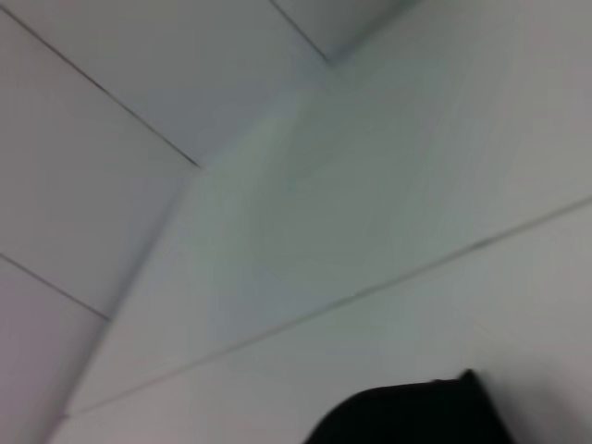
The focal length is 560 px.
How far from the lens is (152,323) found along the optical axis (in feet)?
2.458

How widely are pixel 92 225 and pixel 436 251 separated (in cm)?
77.3

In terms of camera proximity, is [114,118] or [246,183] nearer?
[246,183]

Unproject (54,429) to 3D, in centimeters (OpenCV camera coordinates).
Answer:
(-33.8, 28.2, 77.4)

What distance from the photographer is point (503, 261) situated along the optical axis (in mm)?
359

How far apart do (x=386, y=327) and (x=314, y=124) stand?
41.1 cm

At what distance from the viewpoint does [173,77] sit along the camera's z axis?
1.037 meters

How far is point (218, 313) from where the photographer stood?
0.619 meters

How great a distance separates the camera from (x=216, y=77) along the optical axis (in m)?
1.019

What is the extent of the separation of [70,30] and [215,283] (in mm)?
609

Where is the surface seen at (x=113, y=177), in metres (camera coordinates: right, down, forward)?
(-0.360, -0.089, 1.079)

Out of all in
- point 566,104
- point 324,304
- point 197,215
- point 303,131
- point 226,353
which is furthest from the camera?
point 197,215

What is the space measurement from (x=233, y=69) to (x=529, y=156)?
2.296 feet

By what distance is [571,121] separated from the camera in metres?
0.392

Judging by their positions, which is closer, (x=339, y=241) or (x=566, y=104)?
(x=566, y=104)

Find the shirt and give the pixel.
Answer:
(417,416)

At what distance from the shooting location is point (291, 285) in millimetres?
539

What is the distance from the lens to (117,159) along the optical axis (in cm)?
109.6
